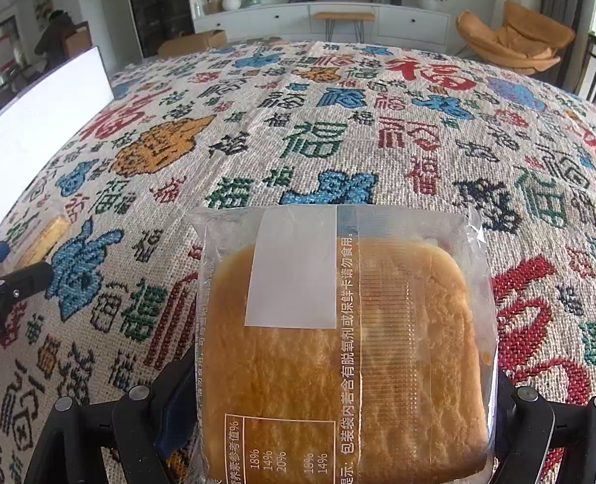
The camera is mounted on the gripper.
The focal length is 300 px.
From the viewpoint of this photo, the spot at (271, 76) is 12.2 inches away.
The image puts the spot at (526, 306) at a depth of 4.3 inches.
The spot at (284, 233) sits 3.5 inches from the camera.
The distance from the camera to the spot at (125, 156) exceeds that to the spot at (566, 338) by 5.4 inches.
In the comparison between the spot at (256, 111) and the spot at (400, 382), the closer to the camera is the spot at (400, 382).
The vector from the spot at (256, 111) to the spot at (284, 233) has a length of 7.6 inches.
